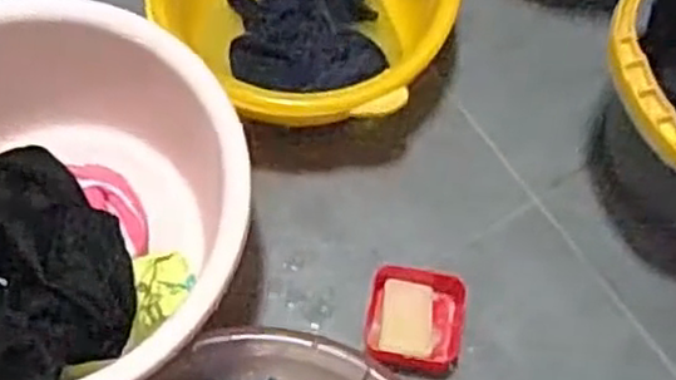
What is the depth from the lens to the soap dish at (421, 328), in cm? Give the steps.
Edges: (416, 268), (416, 375)
Actual size across the line of sight: about 10.1 cm
Size in the image = 375 - 268 = 107 px
Focal length: about 880 px
Distance = focal length * actual size / size in the image = 880 * 10.1 / 107 = 83.1 cm
